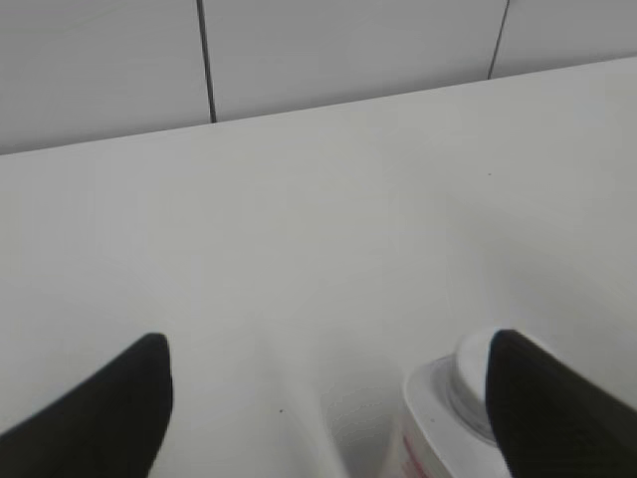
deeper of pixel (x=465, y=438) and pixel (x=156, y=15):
pixel (x=156, y=15)
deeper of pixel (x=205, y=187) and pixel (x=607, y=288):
pixel (x=205, y=187)
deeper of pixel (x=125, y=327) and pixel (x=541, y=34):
pixel (x=541, y=34)
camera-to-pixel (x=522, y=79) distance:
658 millimeters
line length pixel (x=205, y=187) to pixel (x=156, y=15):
182 millimeters
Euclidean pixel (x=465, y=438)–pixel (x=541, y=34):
663 millimeters
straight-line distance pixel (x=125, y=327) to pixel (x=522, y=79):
583 millimeters
